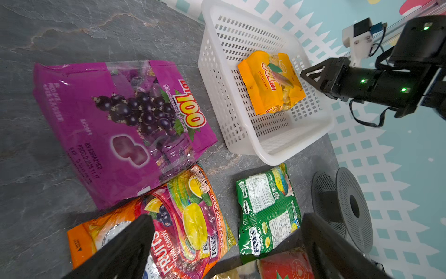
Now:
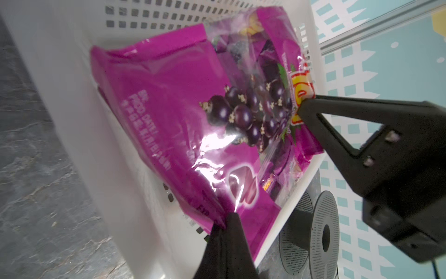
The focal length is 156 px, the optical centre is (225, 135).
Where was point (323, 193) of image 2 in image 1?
[340, 169]
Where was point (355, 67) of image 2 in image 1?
hidden
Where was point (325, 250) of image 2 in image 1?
[357, 216]
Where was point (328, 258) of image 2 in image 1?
[362, 223]
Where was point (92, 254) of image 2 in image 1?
[208, 156]
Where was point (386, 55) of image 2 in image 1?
hidden
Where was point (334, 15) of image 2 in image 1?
[321, 51]
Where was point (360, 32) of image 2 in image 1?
hidden
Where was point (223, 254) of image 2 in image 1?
on the gripper
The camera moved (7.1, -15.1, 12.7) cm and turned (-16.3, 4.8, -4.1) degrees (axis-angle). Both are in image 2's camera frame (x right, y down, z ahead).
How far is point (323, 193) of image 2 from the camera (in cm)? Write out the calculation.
Same point in image 1: (340, 169)
Lens distortion: small
Corrected for the turn = (340, 169) rotated by (16.3, -4.8, 4.1) degrees = (317, 131)
Disparity in y = 131 - 193 = -62 px
Pixels from centre = 131 - 135 = -4 px
Depth = (focal length · move down - pixels from centre · move ahead) / disparity = (156 · (-15.1) - (-4) · 12.7) / (-62) = (-2355.6 - (-50.8)) / (-62) = -2304.8 / (-62) = 37.2 cm
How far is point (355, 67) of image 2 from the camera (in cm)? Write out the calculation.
Same point in image 1: hidden, so can't triangulate
Estimated depth ≈ 50.9 cm
